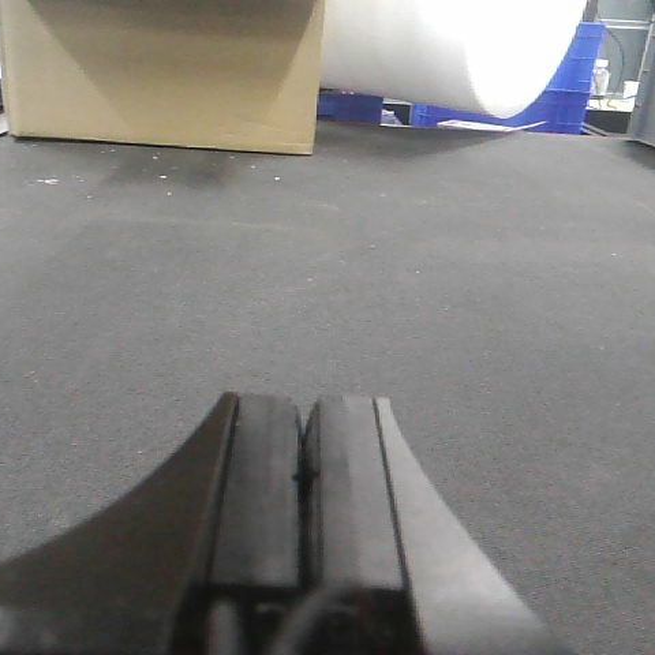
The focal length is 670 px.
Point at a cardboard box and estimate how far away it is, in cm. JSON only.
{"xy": [194, 74], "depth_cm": 94.5}
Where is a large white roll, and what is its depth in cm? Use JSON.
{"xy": [474, 55], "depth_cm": 102.6}
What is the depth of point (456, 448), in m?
0.349
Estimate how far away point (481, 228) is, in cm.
71.0
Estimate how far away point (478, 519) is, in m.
0.301
